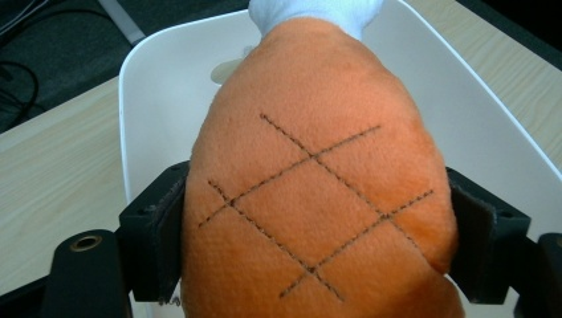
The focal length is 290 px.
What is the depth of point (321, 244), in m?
0.060
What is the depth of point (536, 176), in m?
0.144
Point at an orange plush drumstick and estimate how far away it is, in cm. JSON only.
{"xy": [318, 192], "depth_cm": 6.2}
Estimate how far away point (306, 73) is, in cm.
6.9
